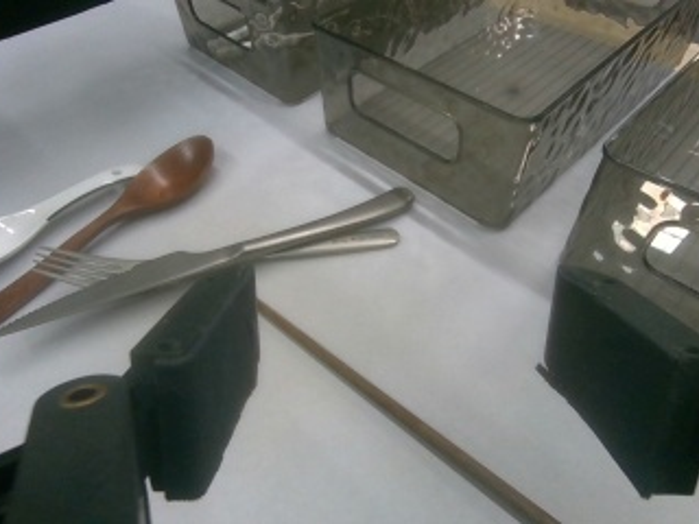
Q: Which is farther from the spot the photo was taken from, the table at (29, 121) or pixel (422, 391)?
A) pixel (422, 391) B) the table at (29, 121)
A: B) the table at (29, 121)
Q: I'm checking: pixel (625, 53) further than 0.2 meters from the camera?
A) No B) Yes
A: B) Yes
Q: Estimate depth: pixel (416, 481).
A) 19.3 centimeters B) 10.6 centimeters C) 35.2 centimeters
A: A) 19.3 centimeters
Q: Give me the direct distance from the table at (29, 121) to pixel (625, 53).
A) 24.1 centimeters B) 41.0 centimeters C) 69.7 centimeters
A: B) 41.0 centimeters
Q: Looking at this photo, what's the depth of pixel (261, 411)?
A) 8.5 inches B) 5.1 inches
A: A) 8.5 inches
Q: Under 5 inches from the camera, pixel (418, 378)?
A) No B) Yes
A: A) No
